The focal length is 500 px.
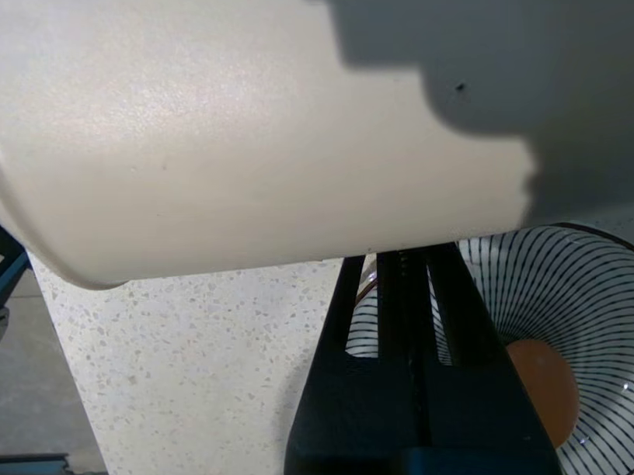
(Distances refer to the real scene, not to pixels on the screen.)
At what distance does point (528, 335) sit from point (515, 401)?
194 mm

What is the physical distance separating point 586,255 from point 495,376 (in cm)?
18.0

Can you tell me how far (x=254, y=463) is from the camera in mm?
307

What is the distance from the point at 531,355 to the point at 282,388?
0.442 feet

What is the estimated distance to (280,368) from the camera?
277 millimetres

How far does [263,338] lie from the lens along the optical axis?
0.885 feet

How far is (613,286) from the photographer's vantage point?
23.5 cm

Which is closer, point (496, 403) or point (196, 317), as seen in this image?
point (496, 403)

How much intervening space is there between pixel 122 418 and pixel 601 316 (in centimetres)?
27.1

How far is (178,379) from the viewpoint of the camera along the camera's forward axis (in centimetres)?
28.3

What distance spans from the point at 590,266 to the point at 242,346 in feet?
0.596

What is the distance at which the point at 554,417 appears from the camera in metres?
0.223

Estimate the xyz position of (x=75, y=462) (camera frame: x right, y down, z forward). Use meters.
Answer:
(-0.628, 0.587, 1.334)

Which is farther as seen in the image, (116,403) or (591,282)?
(116,403)

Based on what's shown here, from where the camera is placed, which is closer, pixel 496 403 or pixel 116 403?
pixel 496 403

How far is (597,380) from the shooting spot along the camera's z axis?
0.848 feet

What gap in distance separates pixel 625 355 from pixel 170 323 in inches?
9.45

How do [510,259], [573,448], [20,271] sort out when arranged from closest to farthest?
[510,259] < [573,448] < [20,271]

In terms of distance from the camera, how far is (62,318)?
272 millimetres

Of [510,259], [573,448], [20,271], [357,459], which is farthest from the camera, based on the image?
[20,271]

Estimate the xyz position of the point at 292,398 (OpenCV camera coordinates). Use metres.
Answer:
(-0.014, 0.092, 0.286)

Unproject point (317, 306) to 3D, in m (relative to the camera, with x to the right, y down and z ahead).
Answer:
(0.000, 0.036, 0.262)

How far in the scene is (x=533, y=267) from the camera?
236mm
